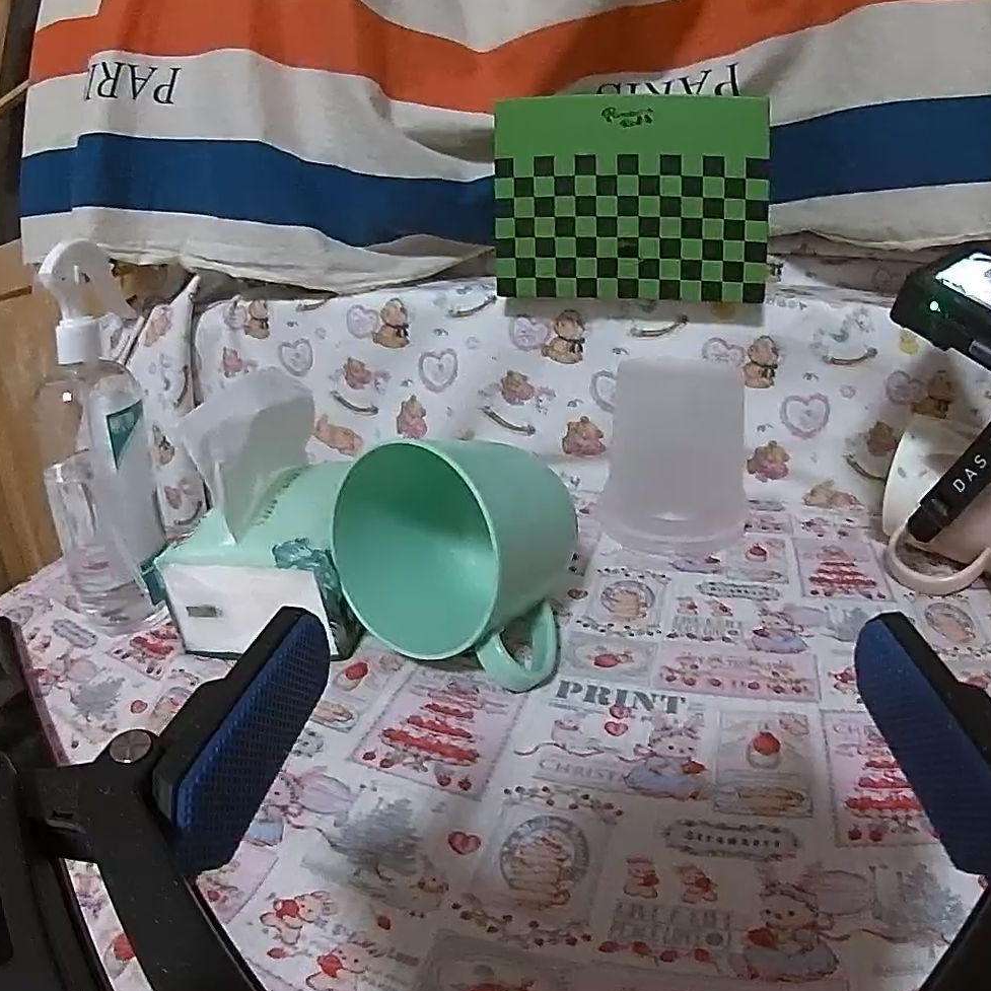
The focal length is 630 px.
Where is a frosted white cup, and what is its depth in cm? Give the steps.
Location: (675, 461)
Edge pixels: (670, 554), (678, 359)
Apparent size = sqrt((678 - 670)^2 + (554 - 359)^2) = 195 px
Physical size: about 11.7 cm
Distance = focal length * physical size / apparent size = 630 * 11.7 / 195 = 37.8 cm
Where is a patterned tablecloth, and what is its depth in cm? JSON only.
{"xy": [591, 850], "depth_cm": 16.8}
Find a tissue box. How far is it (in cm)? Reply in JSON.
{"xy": [246, 577], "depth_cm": 24.5}
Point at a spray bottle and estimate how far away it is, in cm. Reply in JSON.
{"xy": [93, 455], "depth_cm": 24.3}
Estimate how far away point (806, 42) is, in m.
0.389
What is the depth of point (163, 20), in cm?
35.6
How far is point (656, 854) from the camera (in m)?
0.166
